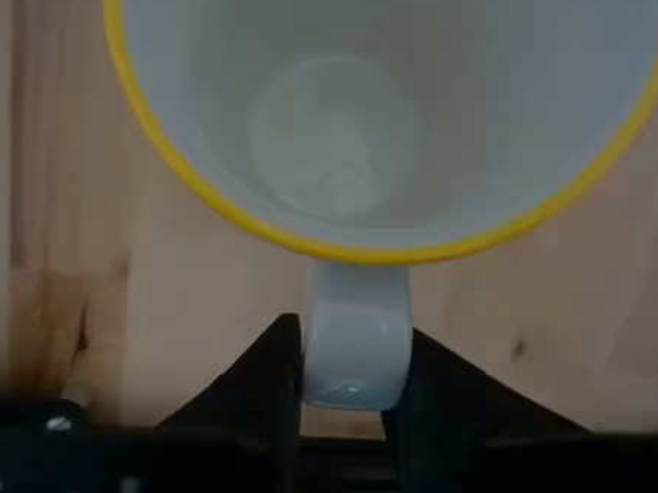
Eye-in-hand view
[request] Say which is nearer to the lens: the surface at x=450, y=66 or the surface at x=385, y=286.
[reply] surface at x=385, y=286
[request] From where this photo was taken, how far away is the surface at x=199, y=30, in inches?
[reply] 3.4
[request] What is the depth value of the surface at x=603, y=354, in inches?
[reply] 9.7
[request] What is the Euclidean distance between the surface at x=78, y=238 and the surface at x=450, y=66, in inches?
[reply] 5.6
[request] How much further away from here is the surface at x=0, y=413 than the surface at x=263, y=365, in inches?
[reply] 3.8
